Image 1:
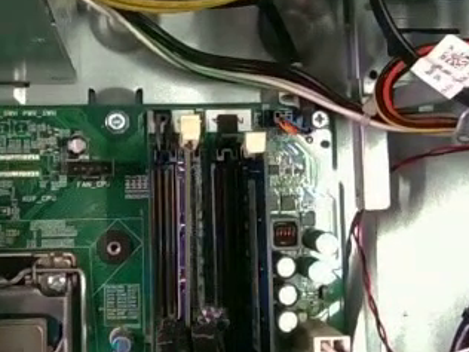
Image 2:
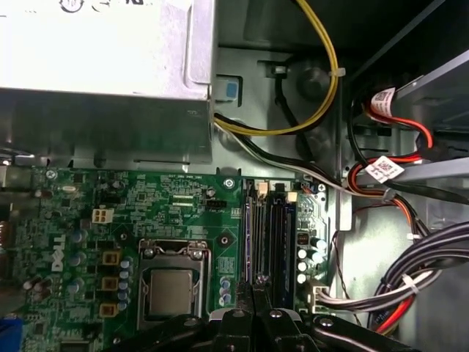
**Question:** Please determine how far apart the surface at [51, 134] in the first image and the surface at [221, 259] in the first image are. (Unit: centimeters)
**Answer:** Roughly 7.2 cm.

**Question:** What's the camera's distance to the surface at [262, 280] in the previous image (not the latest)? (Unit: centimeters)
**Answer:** The depth is 19.9 cm.

